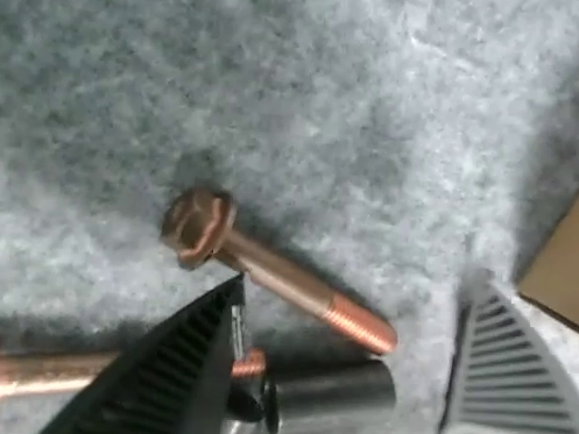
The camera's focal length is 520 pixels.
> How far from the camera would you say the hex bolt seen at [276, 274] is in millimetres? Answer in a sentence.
From the lens, the hex bolt seen at [276, 274] is about 128 mm away.
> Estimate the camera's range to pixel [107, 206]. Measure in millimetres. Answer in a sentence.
Pixel [107, 206] sits 119 mm from the camera.
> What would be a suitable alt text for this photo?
Gripper fingers above a copper-coloured bolt and other hardware on a grey surface.
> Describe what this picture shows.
A copper-coloured bolt lies on a mottled grey surface near a dark cylinder and another copper-coloured threaded piece, with gripper fingers reaching in from the bottom.
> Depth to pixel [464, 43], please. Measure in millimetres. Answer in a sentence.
The depth of pixel [464, 43] is 140 mm.
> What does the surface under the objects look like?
It is a mottled grey surface with lighter and darker patches.
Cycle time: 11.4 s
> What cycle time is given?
11.4 s
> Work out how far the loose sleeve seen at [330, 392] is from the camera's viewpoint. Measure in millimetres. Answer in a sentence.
The depth of the loose sleeve seen at [330, 392] is 136 mm.
